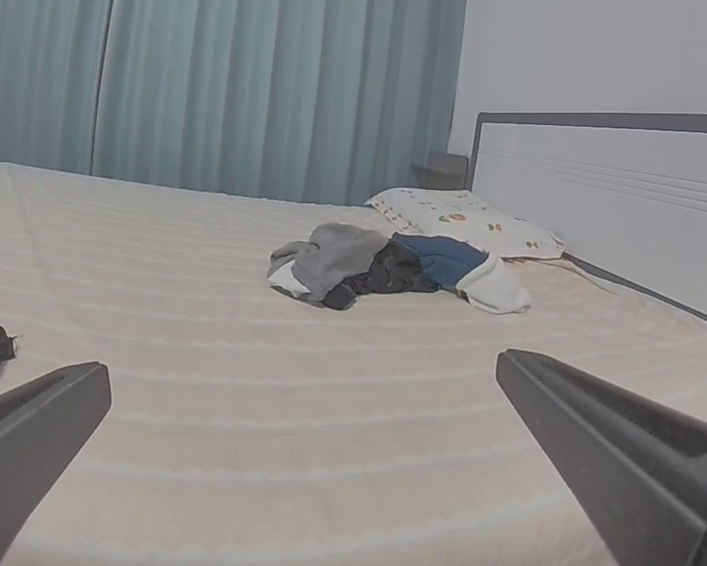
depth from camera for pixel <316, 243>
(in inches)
Pixel <316, 243> lies at roughly 31.8 in from the camera.
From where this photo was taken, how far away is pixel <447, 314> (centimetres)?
Pixel <447, 314> is at a depth of 81.8 cm.
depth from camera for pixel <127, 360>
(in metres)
Pixel <127, 360> sits 0.486 m from the camera.
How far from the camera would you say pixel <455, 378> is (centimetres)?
The camera is separated from pixel <455, 378> by 60.3 cm.
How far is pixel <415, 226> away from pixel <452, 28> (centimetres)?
The vector from pixel <415, 226> to pixel <452, 28> has a length of 122.3 cm.
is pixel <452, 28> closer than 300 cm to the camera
yes
